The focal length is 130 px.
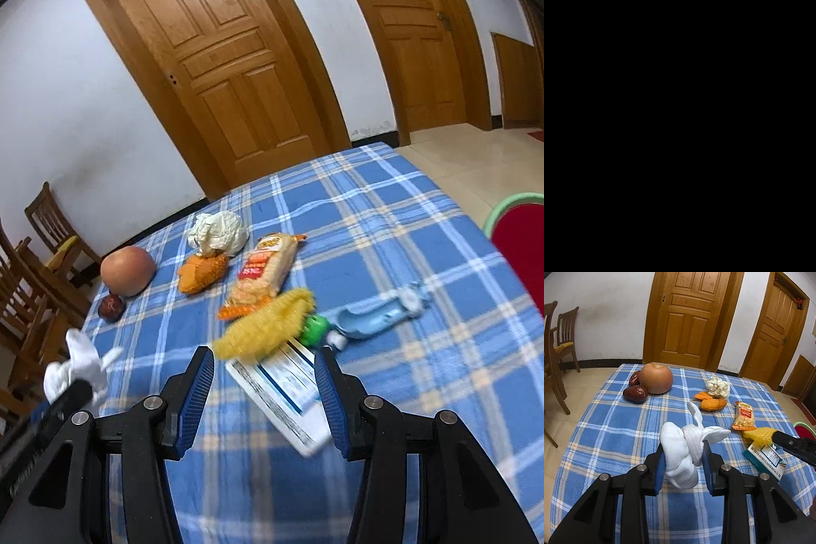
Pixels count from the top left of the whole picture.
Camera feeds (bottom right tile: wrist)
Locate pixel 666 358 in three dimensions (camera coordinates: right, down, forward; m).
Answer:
(-0.197, -0.691, 1.720)

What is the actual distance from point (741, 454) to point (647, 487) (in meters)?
0.187

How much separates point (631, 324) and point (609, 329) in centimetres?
29.1

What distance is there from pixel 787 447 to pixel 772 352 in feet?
7.563

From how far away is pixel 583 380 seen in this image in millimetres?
1237

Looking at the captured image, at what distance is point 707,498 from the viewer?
13.5 cm

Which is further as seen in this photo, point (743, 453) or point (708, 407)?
point (708, 407)

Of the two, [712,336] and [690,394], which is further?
[712,336]

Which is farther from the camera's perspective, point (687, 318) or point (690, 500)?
point (687, 318)

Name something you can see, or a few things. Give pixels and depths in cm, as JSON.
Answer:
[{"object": "crumpled white tissue", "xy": [685, 452], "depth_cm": 10.1}, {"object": "apple", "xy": [656, 379], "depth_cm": 25.2}, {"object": "blue plaid table", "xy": [620, 439], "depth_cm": 18.4}]

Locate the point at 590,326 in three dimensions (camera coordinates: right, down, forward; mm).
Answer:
(-1118, -1004, 1058)

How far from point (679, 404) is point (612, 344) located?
153.4cm

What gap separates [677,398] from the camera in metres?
0.282

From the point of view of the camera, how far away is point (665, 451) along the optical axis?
0.099 meters

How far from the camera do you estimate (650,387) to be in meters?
0.261

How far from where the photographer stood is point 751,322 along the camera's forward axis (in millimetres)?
1160

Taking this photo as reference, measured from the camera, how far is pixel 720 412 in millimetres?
271

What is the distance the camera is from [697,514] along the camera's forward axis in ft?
0.384
